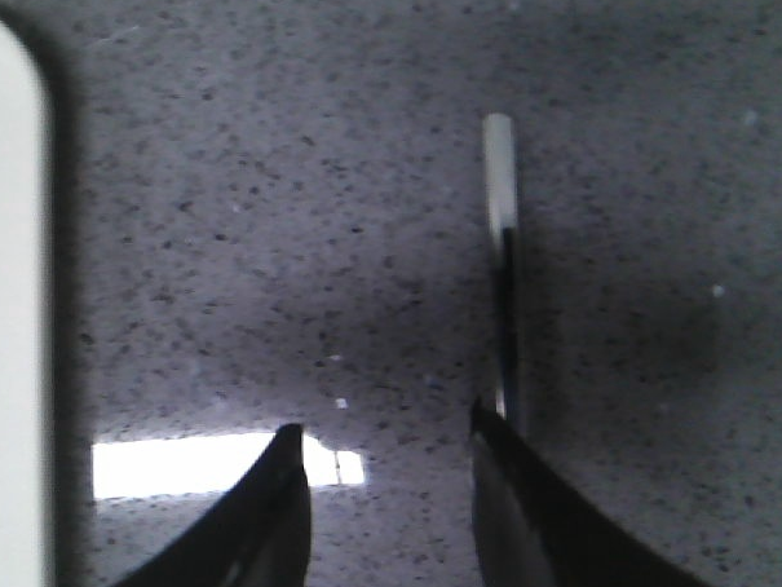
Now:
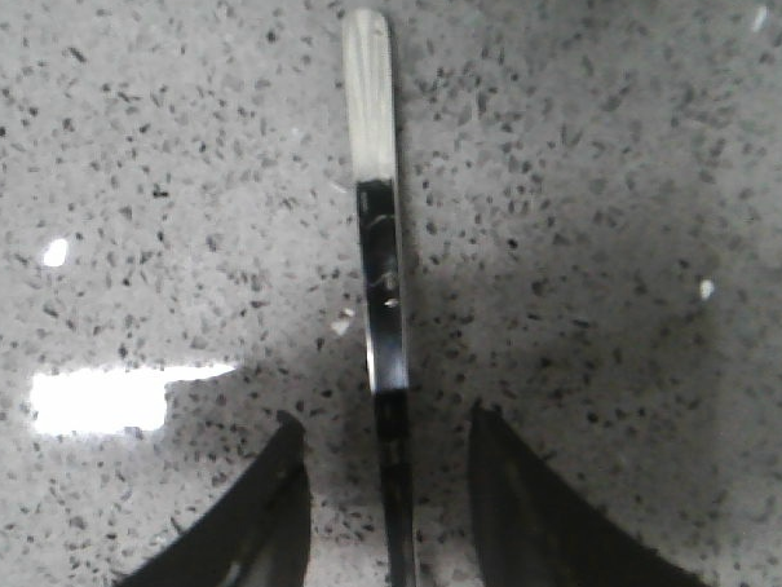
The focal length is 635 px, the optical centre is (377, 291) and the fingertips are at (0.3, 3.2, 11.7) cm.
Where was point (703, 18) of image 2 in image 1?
[714, 117]
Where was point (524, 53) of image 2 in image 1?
[599, 139]
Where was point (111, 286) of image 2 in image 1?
[318, 291]
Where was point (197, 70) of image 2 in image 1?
[385, 150]
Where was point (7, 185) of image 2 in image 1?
[255, 225]
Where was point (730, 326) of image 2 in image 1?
[734, 315]
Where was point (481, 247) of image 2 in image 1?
[568, 263]
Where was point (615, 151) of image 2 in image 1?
[658, 201]
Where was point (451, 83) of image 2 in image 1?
[551, 157]
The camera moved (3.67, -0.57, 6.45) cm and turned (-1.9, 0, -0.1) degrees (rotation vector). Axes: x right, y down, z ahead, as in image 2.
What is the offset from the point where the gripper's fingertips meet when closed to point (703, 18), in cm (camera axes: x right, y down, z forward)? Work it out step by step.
In image 1: (714, 117)
Lens distortion: small
Corrected for the turn = (714, 117) rotated by (1.9, 0, 0.1) degrees = (718, 95)
Parallax in y = 95 - 18 = 77 px
Pixels from centre = 95 - 291 = -196 px
Depth = (focal length * move down - pixels from centre * move ahead) / parallax = (635 * (-0.57) - (-196) * 6.45) / 77 = (-361.95 - (-1264.2)) / 77 = 902.25 / 77 = 11.7 cm
Right of the camera = (x - centre x) * depth / focal length = (703 - 377) * 11.7 / 635 = 6.0 cm
Down from the camera = (y - centre y) * depth / focal length = (18 - 291) * 11.7 / 635 = -5.0 cm
From the fingertips = (right, down, depth) - fingertips = (6.0, -5.0, 11.7) - (0.3, 3.2, 11.7) = (5.7, -8.2, 0.0) cm
Would the fingertips close on that exact spot? no
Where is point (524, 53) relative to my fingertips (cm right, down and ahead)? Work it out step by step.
In image 1: (599, 139)
Lens distortion: small
Corrected for the turn = (599, 139) rotated by (1.9, 0, 0.1) degrees = (601, 117)
Parallax in x = 601 - 524 = 77 px
Pixels from centre = 601 - 377 = 224 px
Depth = (focal length * move right - pixels from centre * move ahead) / parallax = (635 * 3.67 - 224 * 6.45) / 77 = (2330.45 - 1444.8) / 77 = 885.65 / 77 = 11.5 cm
Right of the camera = (x - centre x) * depth / focal length = (524 - 377) * 11.5 / 635 = 2.7 cm
Down from the camera = (y - centre y) * depth / focal length = (53 - 291) * 11.5 / 635 = -4.3 cm
From the fingertips = (right, down, depth) - fingertips = (2.7, -4.3, 11.5) - (0.3, 3.2, 11.7) = (2.4, -7.5, -0.2) cm
Would the fingertips close on that exact spot? no
